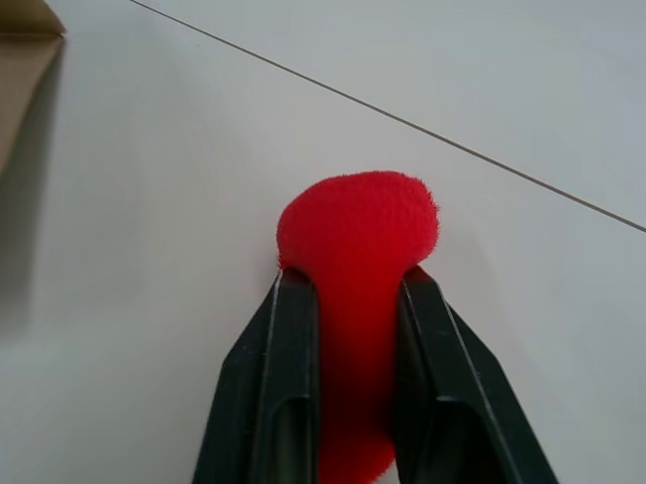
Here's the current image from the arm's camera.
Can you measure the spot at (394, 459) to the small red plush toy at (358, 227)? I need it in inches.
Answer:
1.7
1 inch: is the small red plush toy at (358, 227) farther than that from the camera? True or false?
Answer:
true
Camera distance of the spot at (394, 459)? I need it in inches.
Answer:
2.9
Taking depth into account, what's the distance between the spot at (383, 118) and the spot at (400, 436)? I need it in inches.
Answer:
6.0
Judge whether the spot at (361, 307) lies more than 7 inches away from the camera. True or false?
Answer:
false
